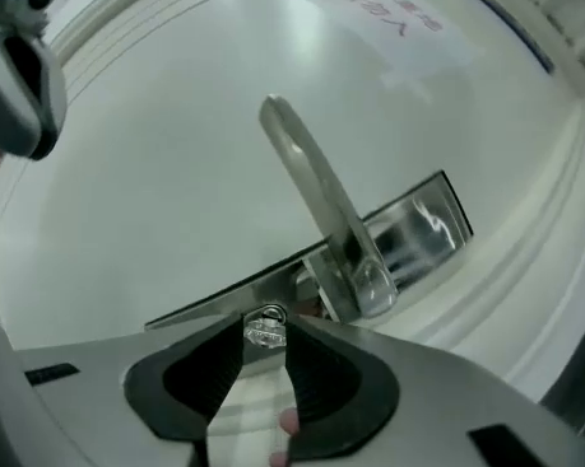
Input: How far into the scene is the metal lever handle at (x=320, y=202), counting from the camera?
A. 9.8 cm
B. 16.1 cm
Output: A
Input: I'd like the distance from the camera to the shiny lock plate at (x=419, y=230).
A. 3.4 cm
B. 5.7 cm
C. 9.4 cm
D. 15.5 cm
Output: D
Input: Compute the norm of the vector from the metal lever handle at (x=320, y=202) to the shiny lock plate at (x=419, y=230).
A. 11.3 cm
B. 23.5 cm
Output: A
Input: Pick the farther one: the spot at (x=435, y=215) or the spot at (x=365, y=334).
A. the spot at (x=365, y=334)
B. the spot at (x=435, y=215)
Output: B
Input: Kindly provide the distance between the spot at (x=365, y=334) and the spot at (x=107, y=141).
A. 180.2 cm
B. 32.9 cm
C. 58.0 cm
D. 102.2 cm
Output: B
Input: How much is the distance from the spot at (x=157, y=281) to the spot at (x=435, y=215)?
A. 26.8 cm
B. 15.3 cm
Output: A
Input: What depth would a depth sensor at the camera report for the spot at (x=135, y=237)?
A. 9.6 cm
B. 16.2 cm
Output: B
